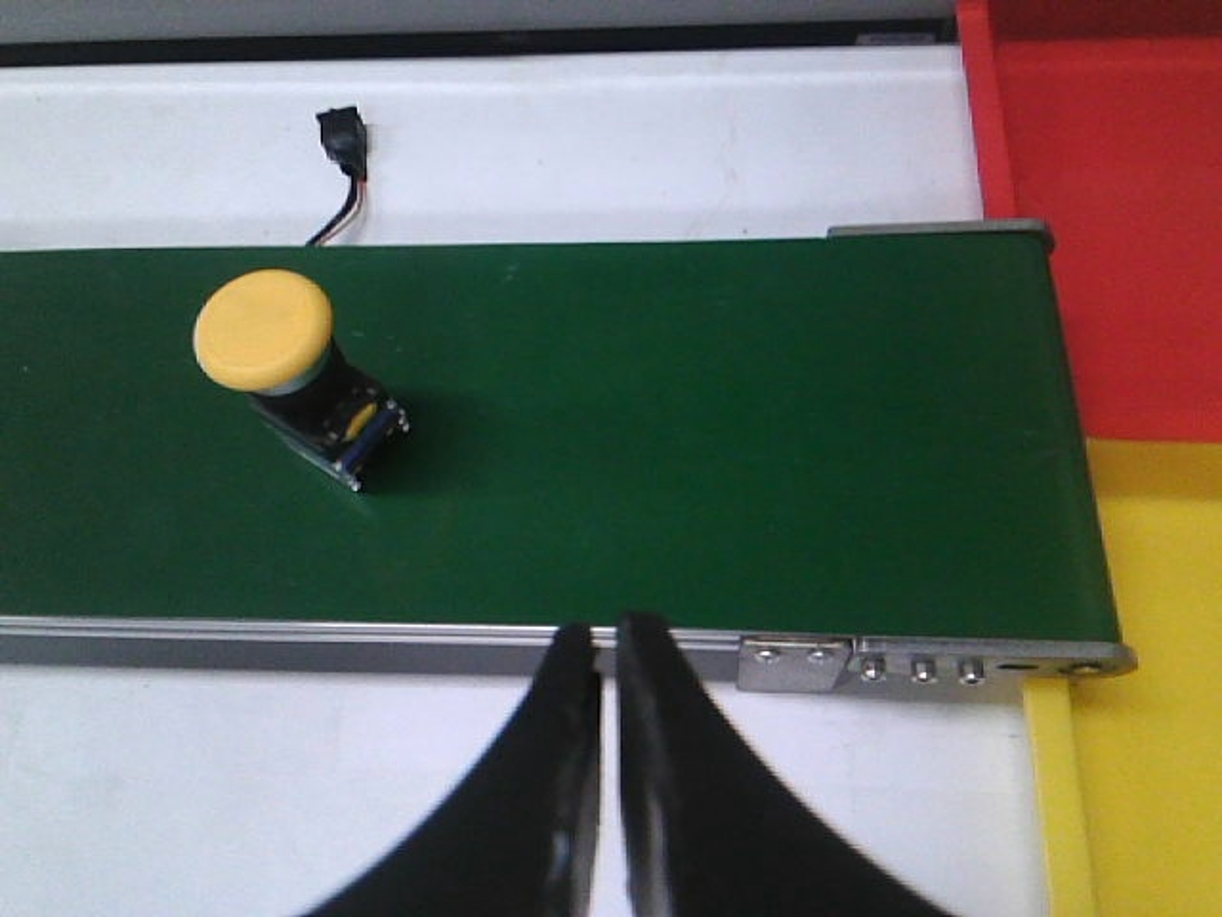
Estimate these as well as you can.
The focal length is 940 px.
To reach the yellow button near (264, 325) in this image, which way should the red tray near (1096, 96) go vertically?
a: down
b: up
a
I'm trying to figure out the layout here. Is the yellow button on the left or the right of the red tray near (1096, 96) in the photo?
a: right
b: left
b
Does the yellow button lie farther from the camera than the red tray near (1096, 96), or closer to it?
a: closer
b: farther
a
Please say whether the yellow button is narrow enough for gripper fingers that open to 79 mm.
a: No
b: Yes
b
